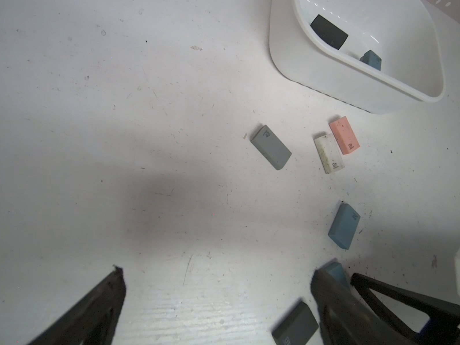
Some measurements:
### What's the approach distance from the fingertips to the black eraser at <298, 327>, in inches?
~1.5 inches

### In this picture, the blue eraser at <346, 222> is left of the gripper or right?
Right

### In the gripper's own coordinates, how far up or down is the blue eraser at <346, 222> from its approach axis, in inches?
2.7 inches down

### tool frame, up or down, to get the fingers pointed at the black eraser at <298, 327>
Down

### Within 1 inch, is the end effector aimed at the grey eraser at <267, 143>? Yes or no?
No

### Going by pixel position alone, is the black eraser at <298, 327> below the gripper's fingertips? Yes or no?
Yes

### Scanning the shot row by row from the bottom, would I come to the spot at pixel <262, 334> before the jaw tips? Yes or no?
Yes

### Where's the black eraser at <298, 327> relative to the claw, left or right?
Right

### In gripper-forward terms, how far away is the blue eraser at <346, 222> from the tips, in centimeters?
~11.5 centimeters

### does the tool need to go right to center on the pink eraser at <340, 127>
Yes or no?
Yes

